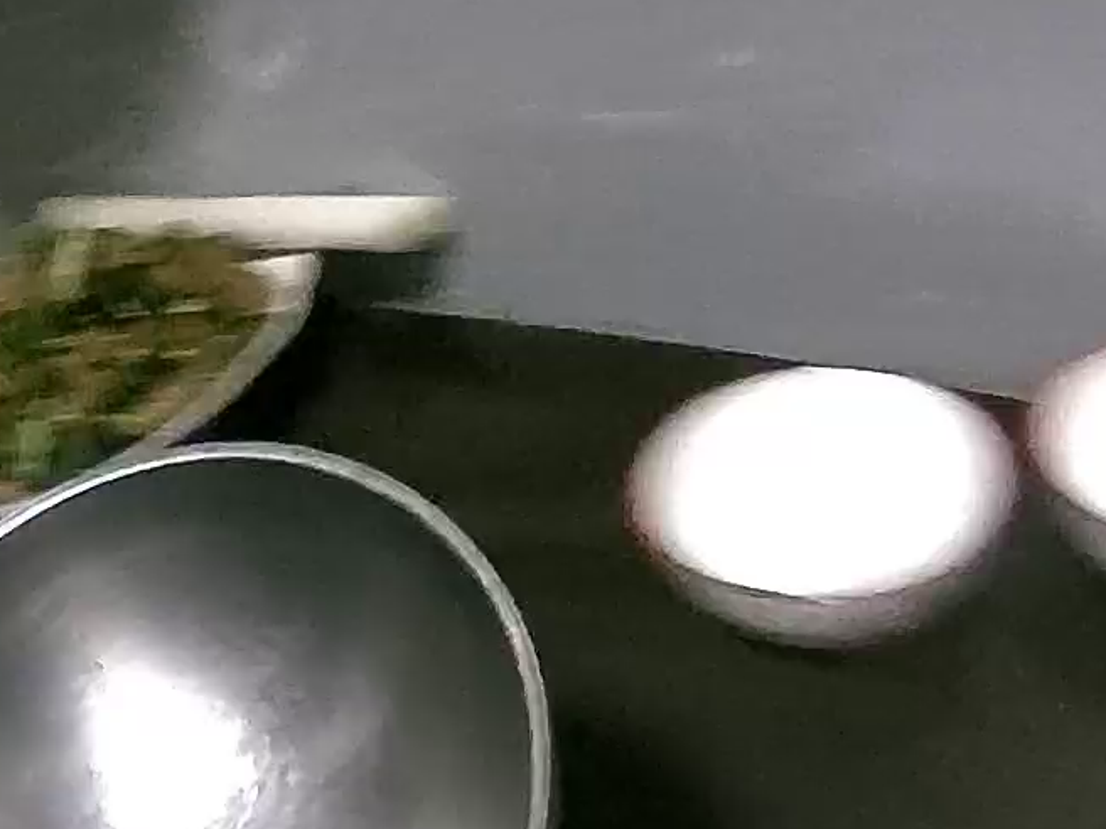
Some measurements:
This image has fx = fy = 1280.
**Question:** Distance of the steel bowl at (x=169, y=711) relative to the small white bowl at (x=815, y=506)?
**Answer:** 16.7 cm

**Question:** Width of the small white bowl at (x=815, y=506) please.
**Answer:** 8.9 cm

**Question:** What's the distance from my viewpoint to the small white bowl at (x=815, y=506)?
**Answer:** 30.4 cm

